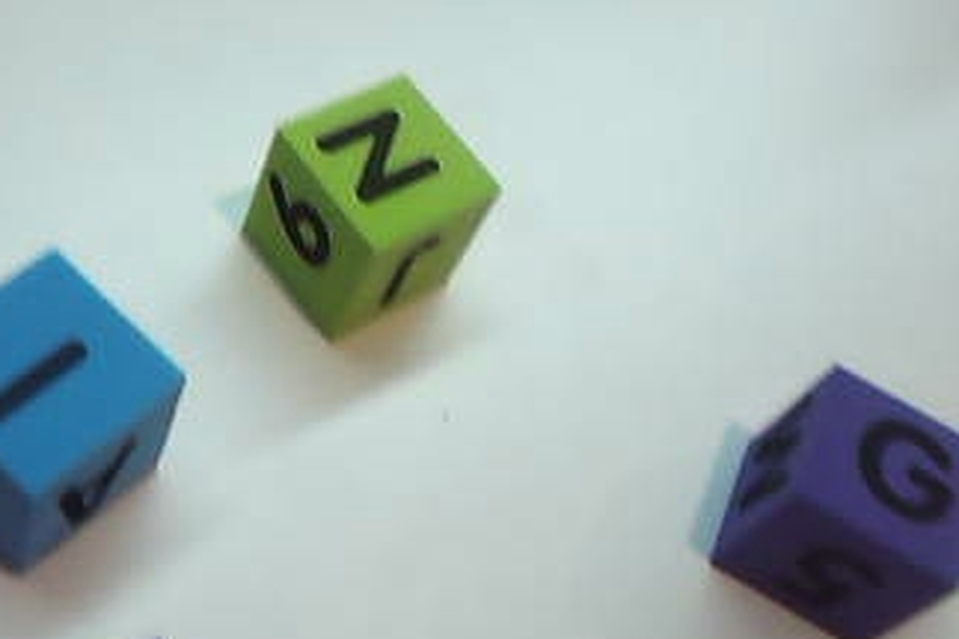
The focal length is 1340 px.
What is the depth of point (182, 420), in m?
0.387
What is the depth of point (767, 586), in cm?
40.1
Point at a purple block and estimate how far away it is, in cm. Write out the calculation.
Location: (847, 524)
Opposite edges: (799, 611), (916, 411)
Size in pixels = √((916 - 799)² + (611 - 411)²) = 232 px
Physical size ≈ 6.7 cm
Depth = focal length · physical size / size in pixels = 1340 · 6.7 / 232 = 38.7 cm
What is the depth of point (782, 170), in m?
0.508
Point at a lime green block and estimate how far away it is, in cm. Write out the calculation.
Location: (372, 197)
Opposite edges: (277, 272), (452, 135)
Size in pixels = √((452 - 277)² + (272 - 135)²) = 222 px
Physical size ≈ 6.8 cm
Depth = focal length · physical size / size in pixels = 1340 · 6.8 / 222 = 41.0 cm
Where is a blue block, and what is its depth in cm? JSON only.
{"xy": [37, 405], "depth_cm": 32.2}
